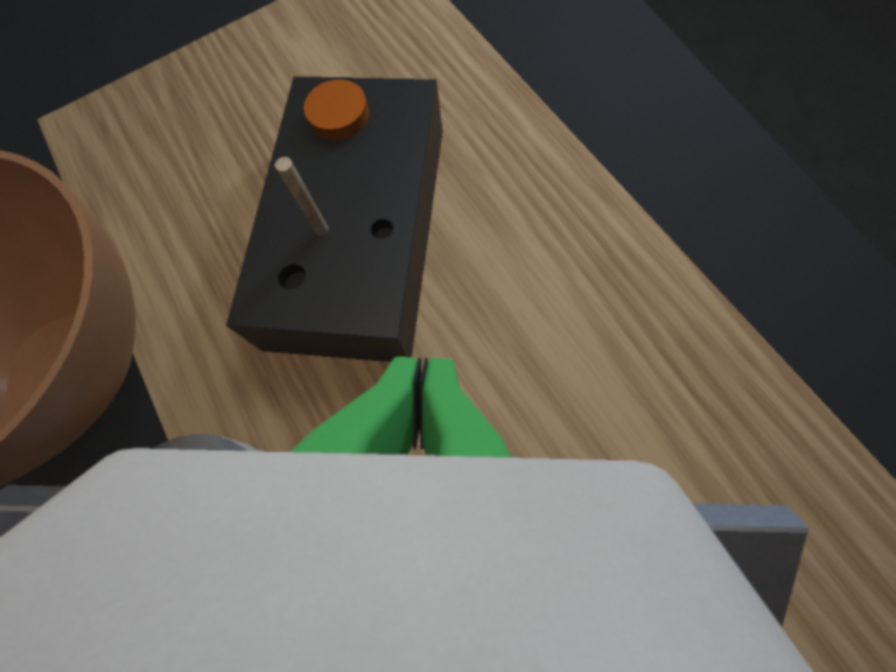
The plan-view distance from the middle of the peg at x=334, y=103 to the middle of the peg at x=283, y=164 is 7.8cm.
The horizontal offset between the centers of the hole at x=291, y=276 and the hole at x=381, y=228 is 5.4cm.
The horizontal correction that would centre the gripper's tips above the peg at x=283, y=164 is 13.1cm.
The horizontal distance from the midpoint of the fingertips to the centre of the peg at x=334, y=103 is 20.0cm.
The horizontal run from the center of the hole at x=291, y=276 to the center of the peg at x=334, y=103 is 10.7cm.
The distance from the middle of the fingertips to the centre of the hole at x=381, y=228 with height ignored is 11.6cm.
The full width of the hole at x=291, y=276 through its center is 1.5cm.
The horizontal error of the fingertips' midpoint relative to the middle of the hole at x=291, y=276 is 11.7cm.
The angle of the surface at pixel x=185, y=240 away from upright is 90 deg.
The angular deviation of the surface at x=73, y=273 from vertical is 41 deg.
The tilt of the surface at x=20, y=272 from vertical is 39 deg.
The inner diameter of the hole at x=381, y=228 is 1.3cm.
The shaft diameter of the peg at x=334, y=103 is 3.6cm.
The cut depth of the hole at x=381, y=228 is 1.0cm.
